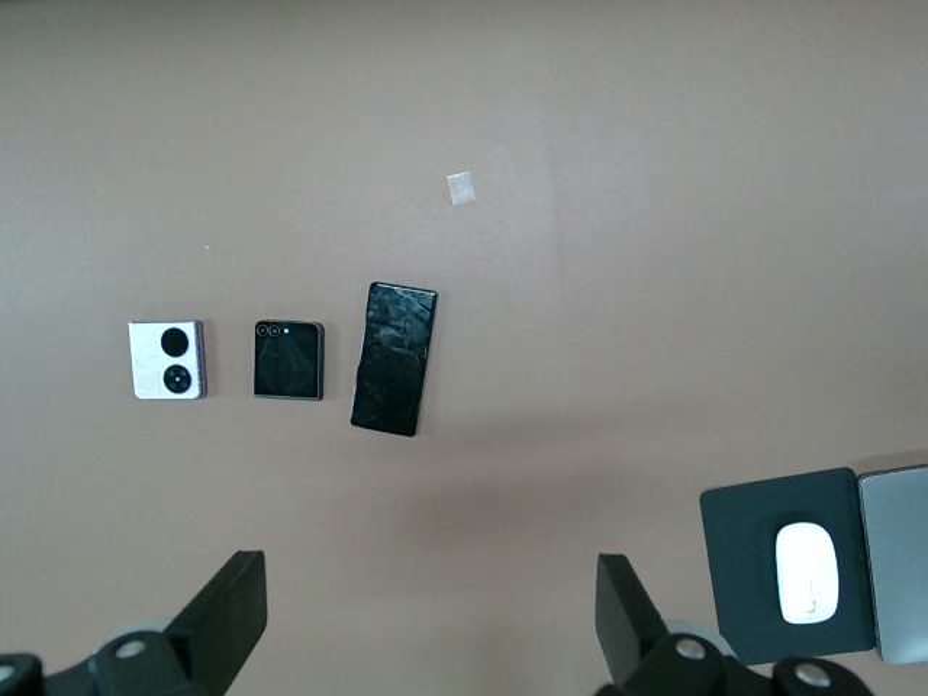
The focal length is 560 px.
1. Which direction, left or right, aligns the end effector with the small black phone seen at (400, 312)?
left
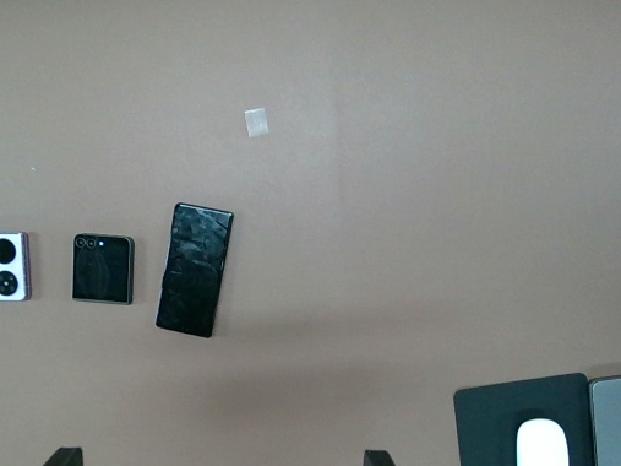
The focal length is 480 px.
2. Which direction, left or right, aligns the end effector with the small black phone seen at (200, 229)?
left
